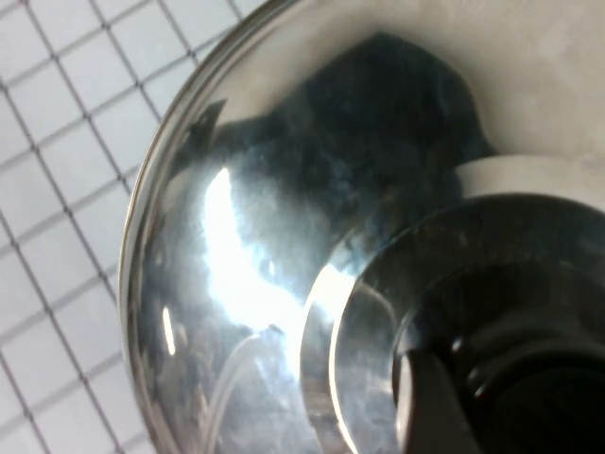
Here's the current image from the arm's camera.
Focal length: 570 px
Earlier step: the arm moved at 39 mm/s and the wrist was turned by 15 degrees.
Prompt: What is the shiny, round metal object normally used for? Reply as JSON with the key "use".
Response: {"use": "covering a pot or pan"}

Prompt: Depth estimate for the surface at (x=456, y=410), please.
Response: 0.090 m.

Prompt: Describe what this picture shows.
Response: A shiny, round metal lid with a dark knob is seen close up on a white surface with a grid of dark lines.

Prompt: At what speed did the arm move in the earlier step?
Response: 39 mm/s

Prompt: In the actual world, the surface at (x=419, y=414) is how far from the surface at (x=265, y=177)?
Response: 0.085 m.

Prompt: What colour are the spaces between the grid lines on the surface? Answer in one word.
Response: White

